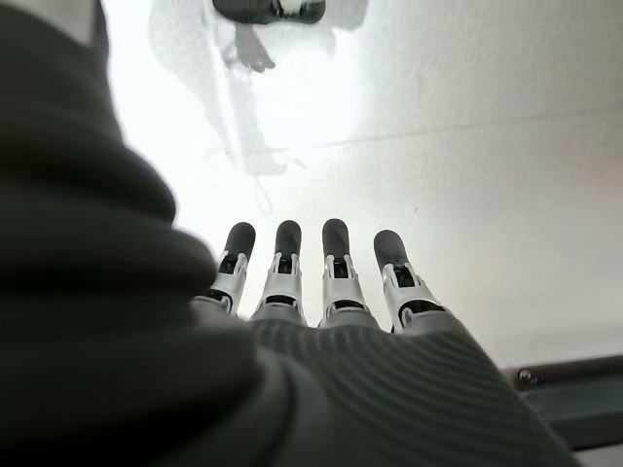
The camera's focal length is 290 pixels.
For this image, determine the depth of the spot at column 587, row 309. (in cm) 66.6 centimeters.
For this image, determine the depth of the spot at column 204, row 43. (in cm) 46.1 centimeters.
For this image, determine the depth of the spot at column 442, row 253. (in cm) 61.5 centimeters.
For this image, determine the depth of the spot at column 322, row 196. (in cm) 57.2 centimeters.
For this image, determine the depth of the spot at column 584, row 187. (in cm) 53.4 centimeters.
For this image, determine the depth of the spot at column 539, row 123. (in cm) 48.8 centimeters.
i need the depth for the spot at column 442, row 166
(in cm) 53.1 centimeters.
Find the distance between the spot at column 204, row 43 and the spot at column 584, row 187. (in cm) 72.6 centimeters.
